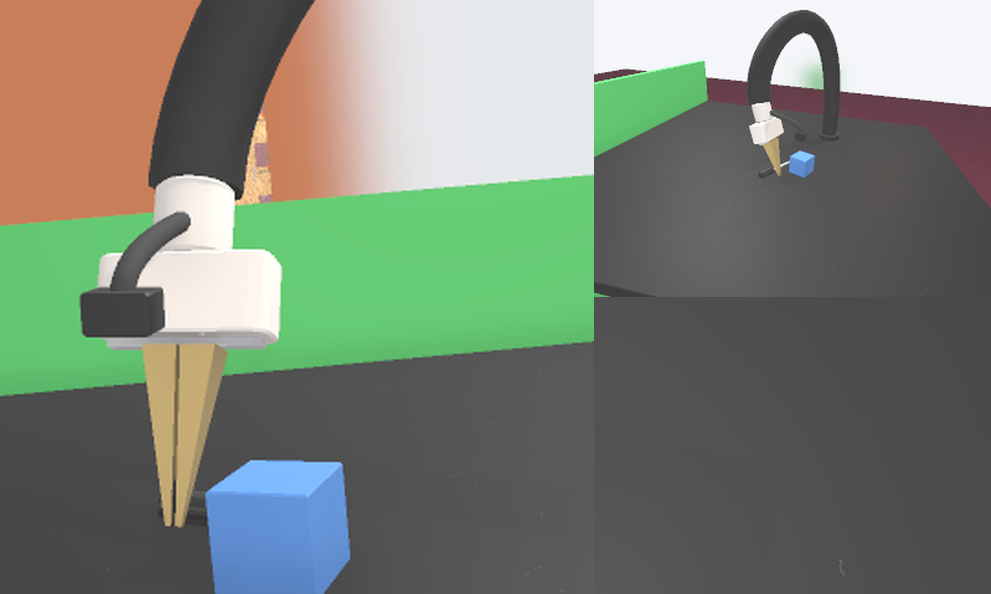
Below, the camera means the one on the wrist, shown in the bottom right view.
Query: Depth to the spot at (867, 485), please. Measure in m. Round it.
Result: I'd estimate 0.15 m.
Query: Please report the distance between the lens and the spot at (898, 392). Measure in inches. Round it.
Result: Looks like 6 in.
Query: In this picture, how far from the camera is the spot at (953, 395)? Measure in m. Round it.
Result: Roughly 0.15 m from the viewpoint.
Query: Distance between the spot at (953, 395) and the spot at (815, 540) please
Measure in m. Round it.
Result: Around 0.04 m.
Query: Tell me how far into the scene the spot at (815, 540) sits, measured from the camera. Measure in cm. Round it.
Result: 15 cm from the camera.
